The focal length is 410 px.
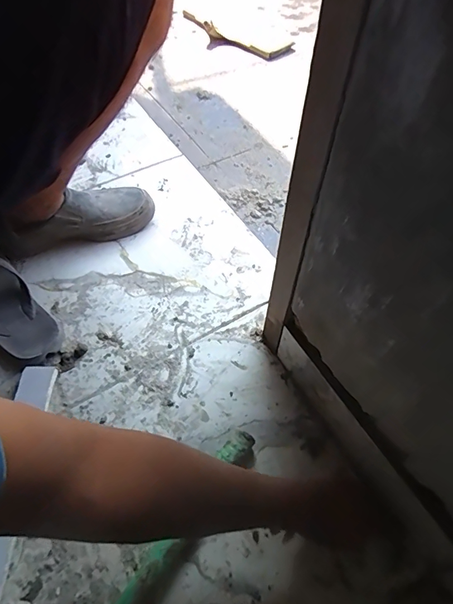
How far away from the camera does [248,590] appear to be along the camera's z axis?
456 millimetres

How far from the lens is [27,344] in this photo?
1.998 ft

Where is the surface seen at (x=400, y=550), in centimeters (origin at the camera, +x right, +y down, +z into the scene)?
(20.4, 29.0, 47.4)

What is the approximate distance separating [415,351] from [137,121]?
0.852 meters

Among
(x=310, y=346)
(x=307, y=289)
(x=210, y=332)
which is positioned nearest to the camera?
(x=307, y=289)

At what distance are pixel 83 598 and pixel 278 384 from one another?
13.47 inches

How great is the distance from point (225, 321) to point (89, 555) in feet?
1.161

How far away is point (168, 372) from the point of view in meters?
0.602

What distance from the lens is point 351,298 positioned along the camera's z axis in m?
0.374

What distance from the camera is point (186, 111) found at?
1.072m

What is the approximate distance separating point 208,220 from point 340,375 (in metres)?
0.423

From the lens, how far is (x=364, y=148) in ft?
0.956

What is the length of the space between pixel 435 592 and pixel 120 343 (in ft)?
1.646

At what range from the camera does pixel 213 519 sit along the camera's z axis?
362 mm

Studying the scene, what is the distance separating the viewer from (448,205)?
9.82 inches

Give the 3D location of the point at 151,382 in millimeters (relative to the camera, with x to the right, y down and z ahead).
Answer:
(-108, 115, 593)

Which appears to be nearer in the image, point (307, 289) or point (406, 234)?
point (406, 234)

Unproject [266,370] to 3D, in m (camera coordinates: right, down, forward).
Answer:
(0.059, 0.101, 0.604)

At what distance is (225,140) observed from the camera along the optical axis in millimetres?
994

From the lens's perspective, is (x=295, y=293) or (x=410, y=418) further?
(x=295, y=293)

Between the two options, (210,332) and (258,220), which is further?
(258,220)

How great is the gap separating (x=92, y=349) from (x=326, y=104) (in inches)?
18.43

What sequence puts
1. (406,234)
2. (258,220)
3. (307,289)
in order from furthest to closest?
(258,220), (307,289), (406,234)
